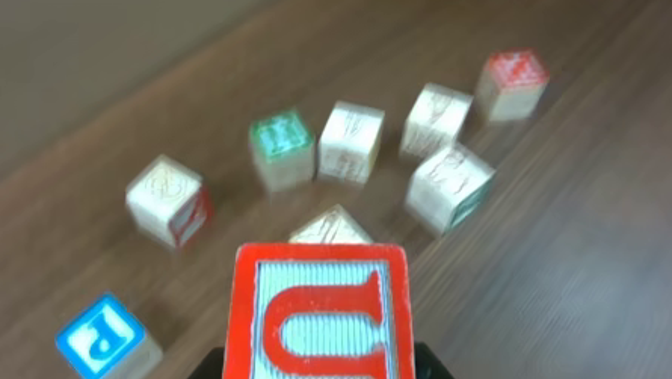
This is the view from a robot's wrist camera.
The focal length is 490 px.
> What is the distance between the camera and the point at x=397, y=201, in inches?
I'd estimate 11.6in.
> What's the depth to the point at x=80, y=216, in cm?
28.6cm from the camera.
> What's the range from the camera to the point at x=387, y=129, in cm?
33.0cm.
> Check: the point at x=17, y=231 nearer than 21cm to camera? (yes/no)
no
